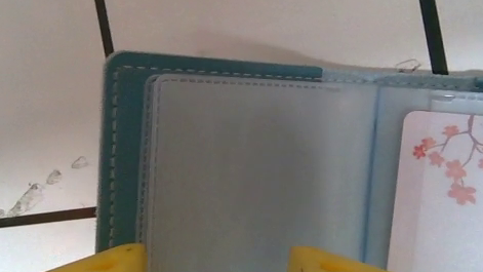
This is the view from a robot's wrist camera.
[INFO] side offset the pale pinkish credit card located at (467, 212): right 2.7 in
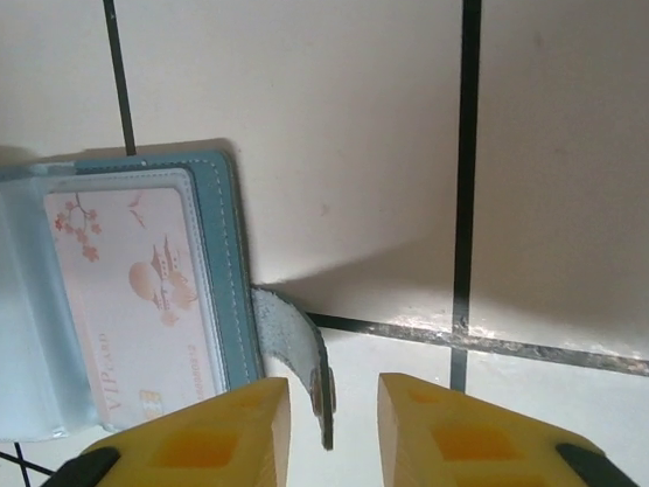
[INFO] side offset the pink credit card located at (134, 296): left 2.4 in
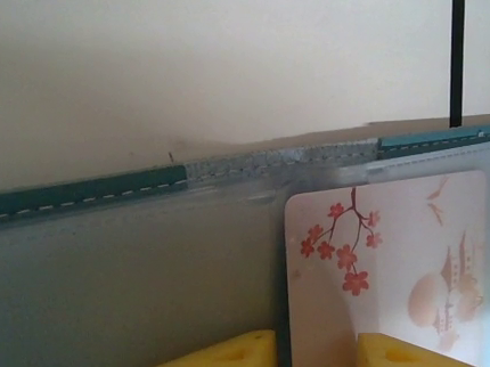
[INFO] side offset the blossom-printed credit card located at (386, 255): right 0.6 in
